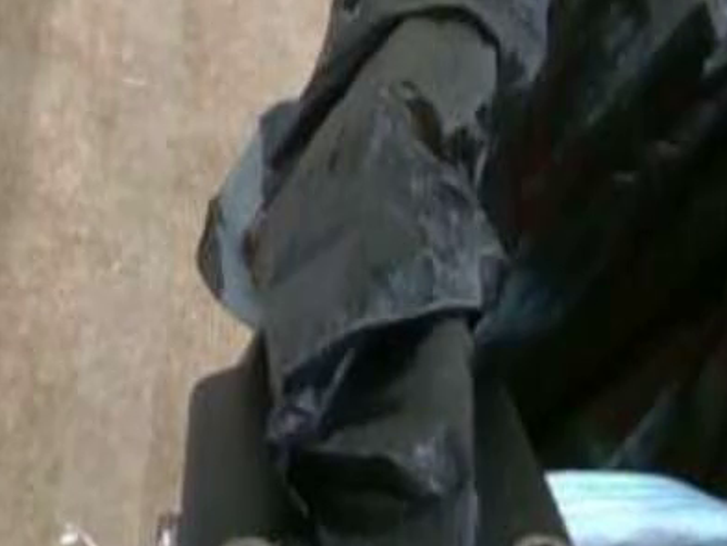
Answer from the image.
Give me the depth of the trash bin at x=702, y=108. Answer in a sentence.

Looking through the camera, the trash bin at x=702, y=108 is about 169 mm away.

Give me the depth of the spot at pixel x=683, y=452. Answer in a sentence.

Looking through the camera, the spot at pixel x=683, y=452 is about 215 mm away.

Give me the depth of the spot at pixel x=655, y=335. Answer in a sentence.

Looking through the camera, the spot at pixel x=655, y=335 is about 202 mm away.

Give me the depth of the spot at pixel x=417, y=126. Answer in a sentence.

Looking through the camera, the spot at pixel x=417, y=126 is about 116 mm away.

Give me the depth of the spot at pixel x=720, y=136. Answer in a sentence.

Looking through the camera, the spot at pixel x=720, y=136 is about 176 mm away.

